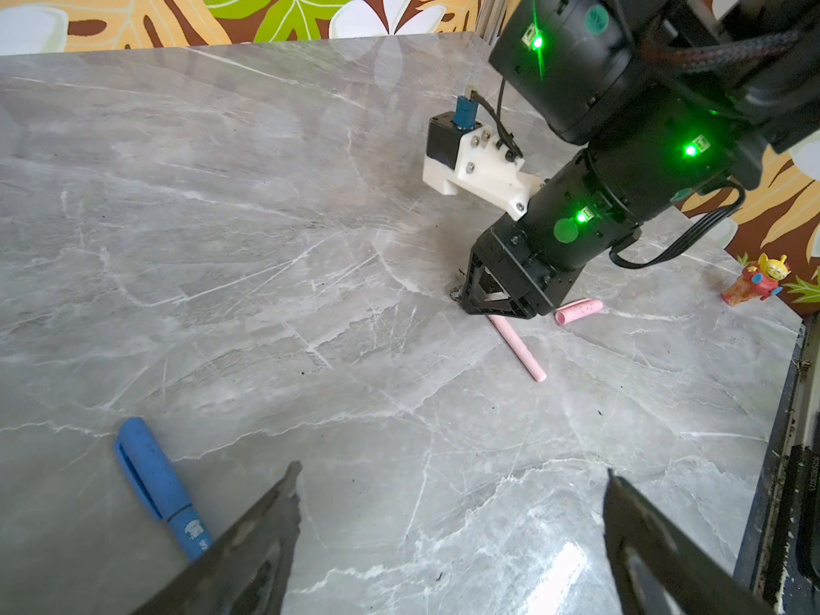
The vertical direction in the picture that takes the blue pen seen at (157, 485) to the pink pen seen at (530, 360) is up.
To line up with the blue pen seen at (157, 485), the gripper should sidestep left.
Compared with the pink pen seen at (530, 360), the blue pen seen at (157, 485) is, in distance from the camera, closer.
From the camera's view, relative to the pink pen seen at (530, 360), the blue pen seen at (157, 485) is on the left.
